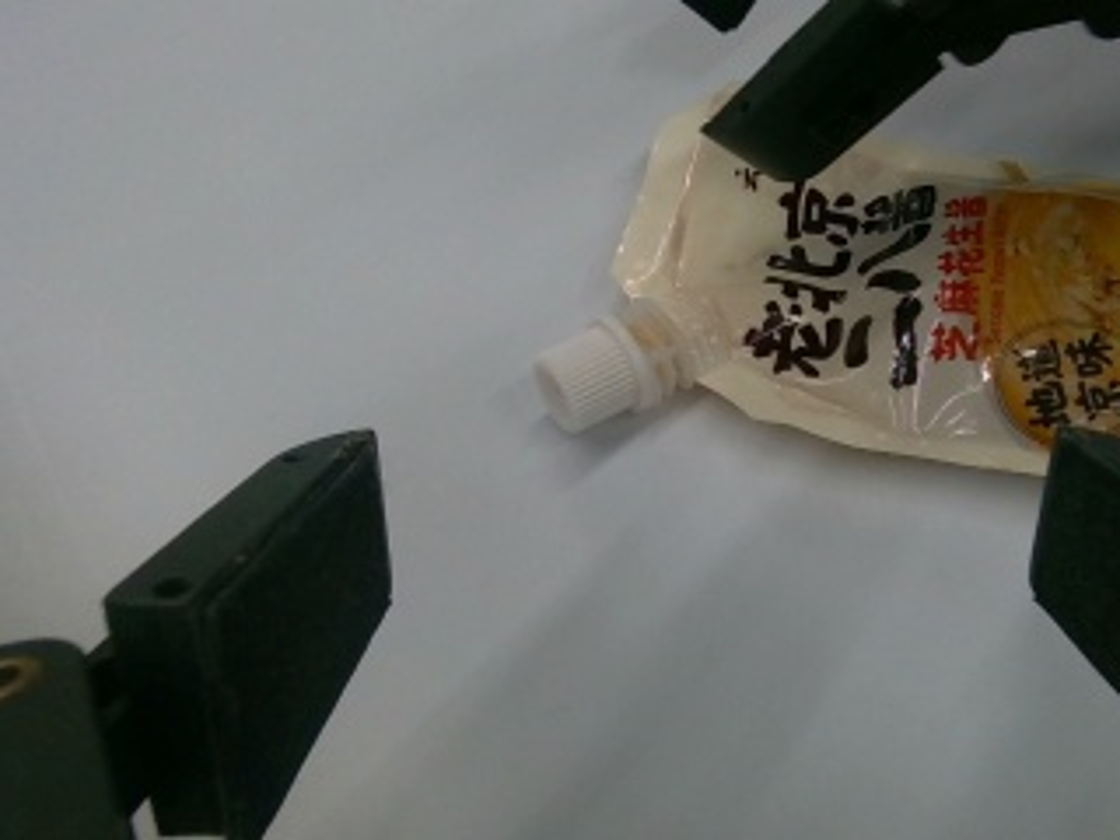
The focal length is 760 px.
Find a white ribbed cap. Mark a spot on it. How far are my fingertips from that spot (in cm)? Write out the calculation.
Where the fingertips would meet: at (691, 470), depth ≈ 11.4 cm
White ribbed cap: at (593, 372), depth ≈ 14.6 cm
Ahead = object depth - fingertip depth = 14.6 - 11.4 = 3.2 cm
Right of the fingertips ≈ -1.6 cm
Down from the fingertips ≈ -1.7 cm
Distance = √(ahead² + right² + down²) = √(3.2² + (-1.6)² + (-1.7)²) = 4.0 cm
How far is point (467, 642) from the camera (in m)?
0.135
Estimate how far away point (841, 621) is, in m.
0.132
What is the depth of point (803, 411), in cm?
14.8
